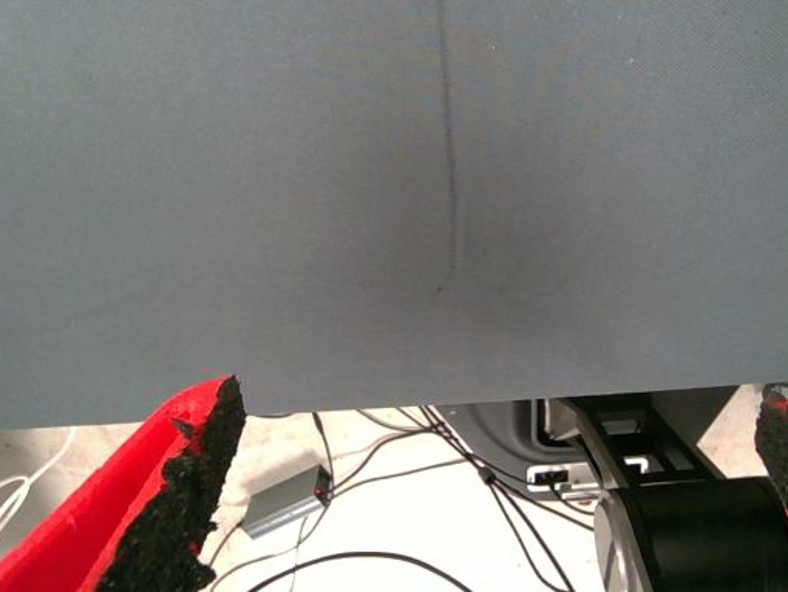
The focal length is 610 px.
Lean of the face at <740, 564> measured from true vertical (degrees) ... 51
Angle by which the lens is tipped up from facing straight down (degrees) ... 27
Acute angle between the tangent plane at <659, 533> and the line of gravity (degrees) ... 17
